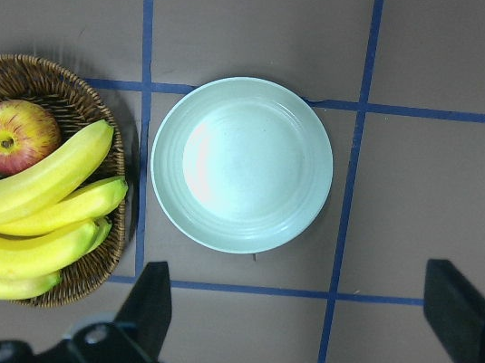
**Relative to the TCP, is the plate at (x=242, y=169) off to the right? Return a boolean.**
False

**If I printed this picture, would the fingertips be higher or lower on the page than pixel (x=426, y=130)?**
Lower

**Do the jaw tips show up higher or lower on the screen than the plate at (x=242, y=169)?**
Lower

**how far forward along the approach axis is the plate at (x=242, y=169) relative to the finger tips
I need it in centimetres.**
32.0

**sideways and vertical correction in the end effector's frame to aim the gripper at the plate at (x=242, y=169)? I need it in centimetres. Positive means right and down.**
(-4.6, 3.2)

